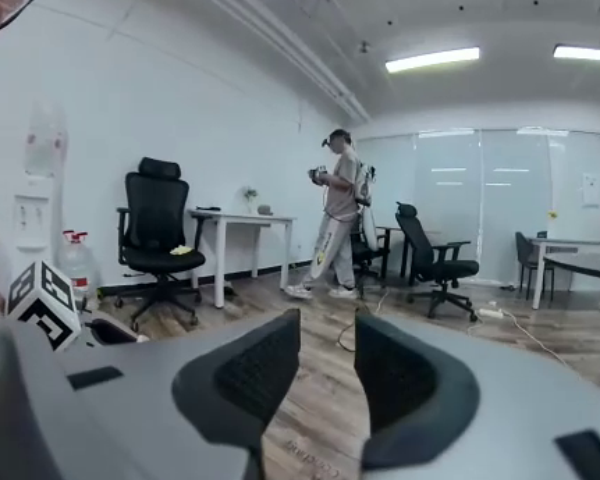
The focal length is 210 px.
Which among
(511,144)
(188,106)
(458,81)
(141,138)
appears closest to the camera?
(141,138)

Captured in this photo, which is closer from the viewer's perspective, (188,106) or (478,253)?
(188,106)

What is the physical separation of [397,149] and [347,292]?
8.366 ft

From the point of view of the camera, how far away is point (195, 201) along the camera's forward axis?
1.866 meters

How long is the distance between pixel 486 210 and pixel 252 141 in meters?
3.293

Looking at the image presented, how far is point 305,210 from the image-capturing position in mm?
3061

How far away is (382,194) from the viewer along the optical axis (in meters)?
3.298

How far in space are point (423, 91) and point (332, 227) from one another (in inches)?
121.64

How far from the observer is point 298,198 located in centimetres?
291.1

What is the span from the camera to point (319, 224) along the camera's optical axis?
132.49 inches

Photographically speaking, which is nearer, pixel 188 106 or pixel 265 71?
pixel 188 106

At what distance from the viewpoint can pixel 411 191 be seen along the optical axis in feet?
9.753

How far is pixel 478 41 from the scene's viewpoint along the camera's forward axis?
4.834ft

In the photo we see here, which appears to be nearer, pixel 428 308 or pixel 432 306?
pixel 432 306

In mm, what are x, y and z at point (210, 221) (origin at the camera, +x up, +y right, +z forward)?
(164, -891, 2051)

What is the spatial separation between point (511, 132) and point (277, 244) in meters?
3.797

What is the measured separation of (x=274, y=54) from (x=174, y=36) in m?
1.348

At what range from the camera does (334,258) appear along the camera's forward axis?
6.564ft

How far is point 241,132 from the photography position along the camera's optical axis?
82.09 inches

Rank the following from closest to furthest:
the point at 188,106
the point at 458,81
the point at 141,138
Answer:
the point at 141,138
the point at 188,106
the point at 458,81

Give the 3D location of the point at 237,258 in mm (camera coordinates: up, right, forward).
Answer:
(-207, -693, 2337)

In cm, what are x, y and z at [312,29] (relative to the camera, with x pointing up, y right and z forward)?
(309.8, 7.3, 220.4)

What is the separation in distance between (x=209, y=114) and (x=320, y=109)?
6.558ft
